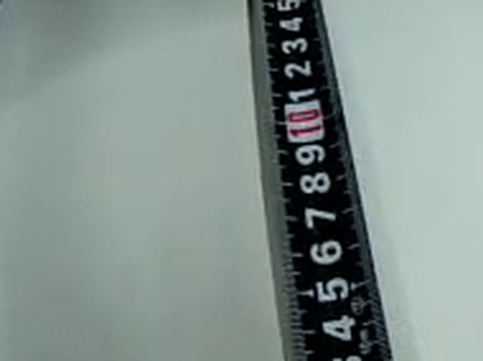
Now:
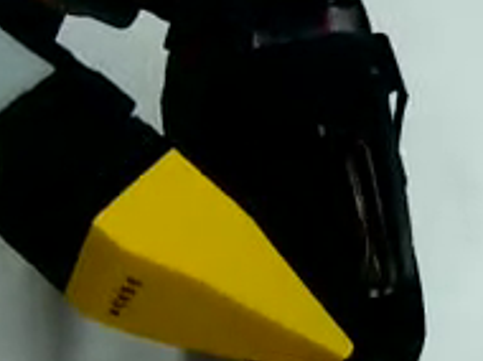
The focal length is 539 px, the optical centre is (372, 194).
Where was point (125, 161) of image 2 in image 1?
out of view
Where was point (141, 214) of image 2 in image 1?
out of view
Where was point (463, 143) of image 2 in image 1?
out of view
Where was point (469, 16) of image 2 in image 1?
out of view
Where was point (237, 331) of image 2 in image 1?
out of view
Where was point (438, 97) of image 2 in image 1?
out of view
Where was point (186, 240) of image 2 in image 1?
out of view
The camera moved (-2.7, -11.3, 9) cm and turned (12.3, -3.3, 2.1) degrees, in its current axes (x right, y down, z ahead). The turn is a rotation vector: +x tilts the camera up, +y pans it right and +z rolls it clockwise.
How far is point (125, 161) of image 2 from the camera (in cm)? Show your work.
In image 1: out of view, so can't triangulate
Depth ~ 7.5 cm
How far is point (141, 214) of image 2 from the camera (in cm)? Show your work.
In image 1: out of view, so can't triangulate
Depth ~ 7.3 cm
